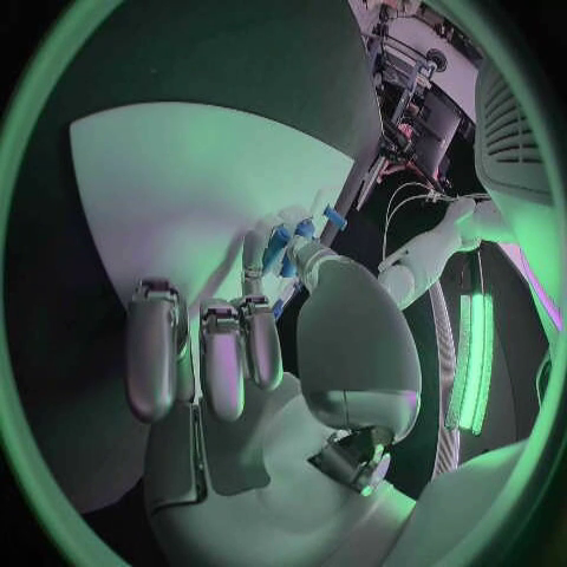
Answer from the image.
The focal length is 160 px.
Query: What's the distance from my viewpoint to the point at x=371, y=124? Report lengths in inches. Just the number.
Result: 10.1
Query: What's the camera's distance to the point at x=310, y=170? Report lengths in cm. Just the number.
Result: 15.8
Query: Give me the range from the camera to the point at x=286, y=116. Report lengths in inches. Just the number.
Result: 3.5
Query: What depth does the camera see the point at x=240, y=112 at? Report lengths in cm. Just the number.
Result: 6.4
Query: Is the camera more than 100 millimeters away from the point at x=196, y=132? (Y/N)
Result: N.
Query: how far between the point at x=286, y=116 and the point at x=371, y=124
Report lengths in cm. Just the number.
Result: 32.3
